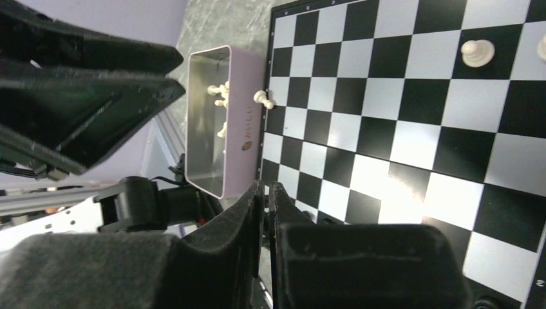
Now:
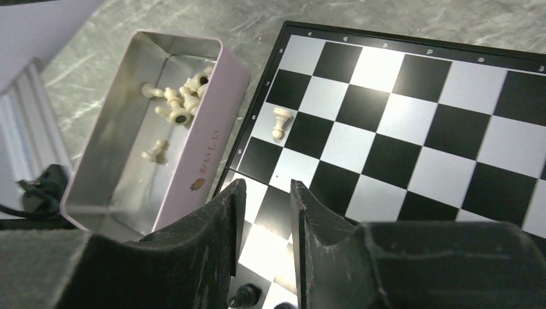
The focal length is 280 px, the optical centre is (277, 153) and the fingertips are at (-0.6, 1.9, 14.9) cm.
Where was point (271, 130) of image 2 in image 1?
[277, 96]
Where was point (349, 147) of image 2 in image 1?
[322, 93]
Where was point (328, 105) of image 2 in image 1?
[306, 66]
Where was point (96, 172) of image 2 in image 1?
[203, 153]
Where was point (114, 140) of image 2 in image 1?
[206, 129]
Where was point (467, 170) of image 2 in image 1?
[399, 88]
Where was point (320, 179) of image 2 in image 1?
[309, 122]
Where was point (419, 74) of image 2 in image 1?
[358, 18]
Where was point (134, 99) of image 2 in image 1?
[208, 98]
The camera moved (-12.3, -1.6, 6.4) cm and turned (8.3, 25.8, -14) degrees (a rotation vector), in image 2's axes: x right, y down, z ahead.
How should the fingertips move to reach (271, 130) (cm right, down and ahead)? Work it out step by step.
Match in image 1: (277, 96)
Lens distortion: small
Without the rotation = (277, 96) rotated by (-8.3, -25.8, 14) degrees = (155, 120)
Parallax in x = 155 - 271 = -116 px
Pixels from centre = 155 - 277 = -122 px
Depth = (focal length * move right - pixels from centre * move ahead) / parallax = (280 * (-12.3) - (-122) * 6.4) / (-116) = (-3444 - (-780.8)) / (-116) = -2663.2 / (-116) = 23.0 cm
Right of the camera = (x - centre x) * depth / focal length = (271 - 277) * 23.0 / 280 = -0.5 cm
Down from the camera = (y - centre y) * depth / focal length = (130 - 153) * 23.0 / 280 = -1.9 cm
Offset = (right, down, depth) - fingertips = (-0.5, -1.9, 23.0) - (-0.6, 1.9, 14.9) = (0.1, -3.8, 8.1) cm
Between the fingers? no
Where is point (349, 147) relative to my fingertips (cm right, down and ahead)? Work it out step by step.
Match in image 1: (322, 93)
Lens distortion: small
Without the rotation = (322, 93) rotated by (-8.3, -25.8, 14) degrees = (203, 131)
Parallax in x = 203 - 349 = -146 px
Pixels from centre = 203 - 277 = -74 px
Depth = (focal length * move right - pixels from centre * move ahead) / parallax = (280 * (-12.3) - (-74) * 6.4) / (-146) = (-3444 - (-473.6)) / (-146) = -2970.4 / (-146) = 20.3 cm
Right of the camera = (x - centre x) * depth / focal length = (349 - 277) * 20.3 / 280 = 5.2 cm
Down from the camera = (y - centre y) * depth / focal length = (147 - 153) * 20.3 / 280 = -0.4 cm
Offset = (right, down, depth) - fingertips = (5.2, -0.4, 20.3) - (-0.6, 1.9, 14.9) = (5.8, -2.3, 5.4) cm
Between the fingers? no
